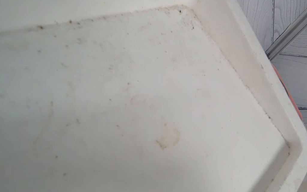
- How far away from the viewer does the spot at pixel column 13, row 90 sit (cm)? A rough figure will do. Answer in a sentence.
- The depth of the spot at pixel column 13, row 90 is 11 centimetres.
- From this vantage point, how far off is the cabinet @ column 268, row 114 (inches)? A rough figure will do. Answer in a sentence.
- The cabinet @ column 268, row 114 has a depth from the camera of 7 inches.
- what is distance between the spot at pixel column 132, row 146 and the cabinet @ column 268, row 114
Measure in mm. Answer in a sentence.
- Taking depth into account, the spot at pixel column 132, row 146 and the cabinet @ column 268, row 114 are 125 millimetres apart.
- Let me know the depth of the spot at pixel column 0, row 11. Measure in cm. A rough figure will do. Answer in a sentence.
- The distance from the camera to the spot at pixel column 0, row 11 is 12 centimetres.
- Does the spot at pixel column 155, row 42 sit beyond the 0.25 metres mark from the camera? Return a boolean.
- false
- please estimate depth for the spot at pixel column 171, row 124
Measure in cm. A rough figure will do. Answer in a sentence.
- The spot at pixel column 171, row 124 has a depth from the camera of 13 centimetres.
